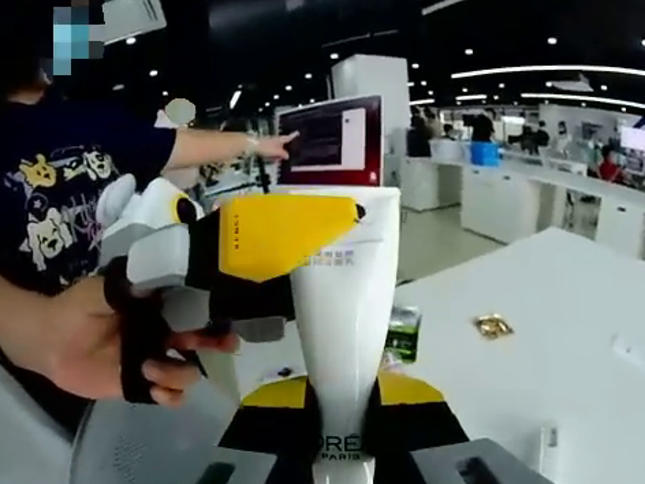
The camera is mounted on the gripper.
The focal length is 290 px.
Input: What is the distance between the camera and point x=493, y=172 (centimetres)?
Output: About 245.6 centimetres from the camera.
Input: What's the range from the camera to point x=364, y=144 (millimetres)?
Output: The camera is 644 millimetres from point x=364, y=144.
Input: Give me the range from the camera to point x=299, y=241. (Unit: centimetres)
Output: I'd say 9.0 centimetres.
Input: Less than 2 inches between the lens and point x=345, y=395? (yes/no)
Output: No
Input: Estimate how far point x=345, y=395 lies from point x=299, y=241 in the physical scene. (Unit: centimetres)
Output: approx 5.6 centimetres
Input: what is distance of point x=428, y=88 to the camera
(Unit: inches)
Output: It's roughly 190.9 inches from the lens.
